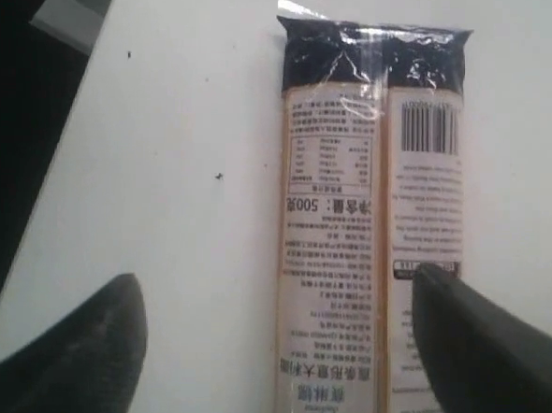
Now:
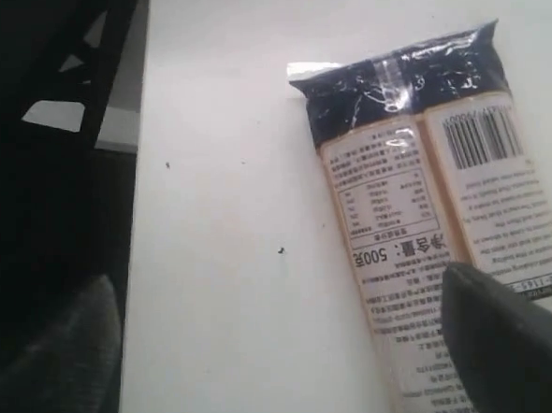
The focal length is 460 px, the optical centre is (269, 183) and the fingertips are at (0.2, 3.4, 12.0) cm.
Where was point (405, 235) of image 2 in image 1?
[339, 194]
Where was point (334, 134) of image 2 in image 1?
[304, 81]
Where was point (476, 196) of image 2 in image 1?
[409, 178]
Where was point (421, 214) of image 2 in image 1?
[359, 179]
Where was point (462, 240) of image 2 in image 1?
[385, 212]
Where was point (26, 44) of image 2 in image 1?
out of view
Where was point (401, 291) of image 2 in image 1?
[320, 241]
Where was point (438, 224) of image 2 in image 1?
[370, 192]
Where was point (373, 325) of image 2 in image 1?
[284, 265]
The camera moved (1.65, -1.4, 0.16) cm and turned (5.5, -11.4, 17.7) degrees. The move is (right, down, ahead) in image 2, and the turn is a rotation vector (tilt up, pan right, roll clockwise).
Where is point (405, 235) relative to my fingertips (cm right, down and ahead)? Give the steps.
In image 1: (339, 194)
Lens distortion: small
Without the rotation = (339, 194) rotated by (-5.5, 11.4, -17.7) degrees = (443, 202)
Parallax in x = 443 - 405 = 38 px
Pixels from centre = 443 - 269 = 174 px
Depth = (focal length × move right - pixels from centre × move ahead) / parallax = (460 × 1.65 - 174 × 0.16) / 38 = (759 - 27.84) / 38 = 731.16 / 38 = 19.2 cm
Right of the camera = (x - centre x) × depth / focal length = (405 - 269) × 19.2 / 460 = 5.7 cm
Down from the camera = (y - centre y) × depth / focal length = (235 - 183) × 19.2 / 460 = 2.2 cm
Offset = (right, down, depth) - fingertips = (5.7, 2.2, 19.2) - (0.2, 3.4, 12.0) = (5.5, -1.2, 7.2) cm
Would the fingertips close on that exact spot? no
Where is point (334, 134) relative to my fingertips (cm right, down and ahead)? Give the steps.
In image 1: (304, 81)
Lens distortion: small
Without the rotation = (304, 81) rotated by (-5.5, 11.4, -17.7) degrees = (369, 104)
Parallax in x = 369 - 334 = 35 px
Pixels from centre = 369 - 269 = 100 px
Depth = (focal length × move right - pixels from centre × move ahead) / parallax = (460 × 1.65 - 100 × 0.16) / 35 = (759 - 16) / 35 = 743 / 35 = 21.2 cm
Right of the camera = (x - centre x) × depth / focal length = (334 - 269) × 21.2 / 460 = 3.0 cm
Down from the camera = (y - centre y) × depth / focal length = (134 - 183) × 21.2 / 460 = -2.3 cm
Offset = (right, down, depth) - fingertips = (3.0, -2.3, 21.2) - (0.2, 3.4, 12.0) = (2.8, -5.7, 9.2) cm
Would the fingertips close on that exact spot? no
